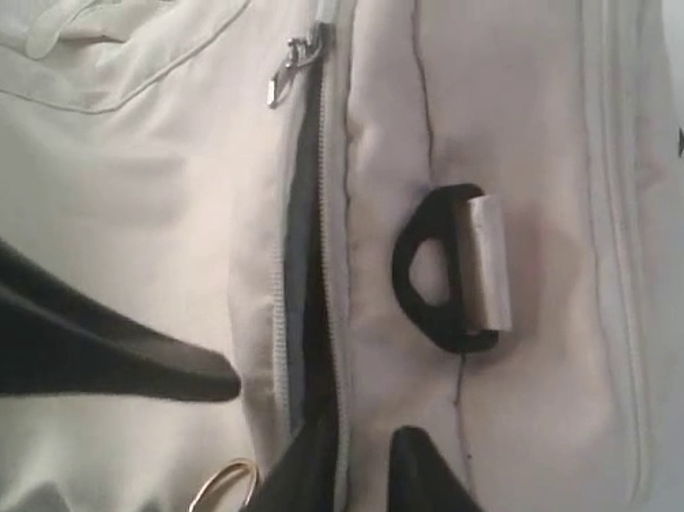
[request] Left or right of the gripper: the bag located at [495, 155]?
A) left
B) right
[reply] B)
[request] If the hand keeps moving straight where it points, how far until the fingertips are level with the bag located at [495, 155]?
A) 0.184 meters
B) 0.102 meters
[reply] B)
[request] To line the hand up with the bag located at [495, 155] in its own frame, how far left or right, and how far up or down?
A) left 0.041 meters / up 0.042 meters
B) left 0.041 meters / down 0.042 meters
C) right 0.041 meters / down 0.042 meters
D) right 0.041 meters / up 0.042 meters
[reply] D)
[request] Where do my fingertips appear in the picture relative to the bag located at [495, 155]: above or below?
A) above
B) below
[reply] B)
